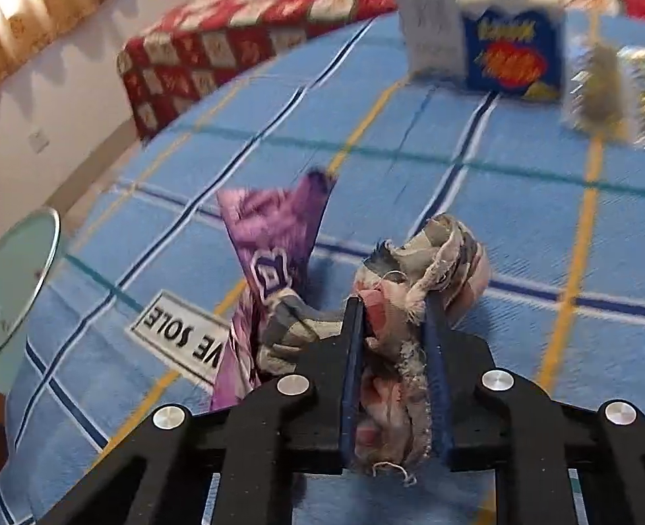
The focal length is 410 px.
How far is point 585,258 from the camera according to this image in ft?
0.54

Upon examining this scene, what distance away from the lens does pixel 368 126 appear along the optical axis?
279mm

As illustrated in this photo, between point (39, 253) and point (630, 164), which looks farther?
point (39, 253)

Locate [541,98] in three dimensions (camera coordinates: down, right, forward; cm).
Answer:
(-11.6, 15.6, 24.5)

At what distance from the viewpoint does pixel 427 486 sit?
0.441ft

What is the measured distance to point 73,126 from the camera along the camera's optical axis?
5.285 ft

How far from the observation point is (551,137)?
0.717ft

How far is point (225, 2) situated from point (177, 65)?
0.19 meters

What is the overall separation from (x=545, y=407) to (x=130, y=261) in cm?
26.5

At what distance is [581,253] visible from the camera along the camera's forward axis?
168 mm

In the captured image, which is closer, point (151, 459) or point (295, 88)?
point (151, 459)

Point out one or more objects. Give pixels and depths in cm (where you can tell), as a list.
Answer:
- crumpled patterned cloth scrap [433, 274]: 12.0 cm
- purple wrapper [268, 234]: 16.6 cm
- bin [11, 287]
- white printed label [183, 330]: 21.7 cm

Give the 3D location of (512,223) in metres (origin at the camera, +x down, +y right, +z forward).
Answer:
(-0.019, 0.097, 0.193)

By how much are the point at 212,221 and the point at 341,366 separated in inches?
7.84

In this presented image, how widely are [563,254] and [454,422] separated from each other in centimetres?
14.0

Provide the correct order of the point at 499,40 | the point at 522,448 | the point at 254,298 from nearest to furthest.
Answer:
the point at 522,448 < the point at 254,298 < the point at 499,40

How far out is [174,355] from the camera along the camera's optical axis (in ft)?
0.68

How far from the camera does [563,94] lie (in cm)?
23.0
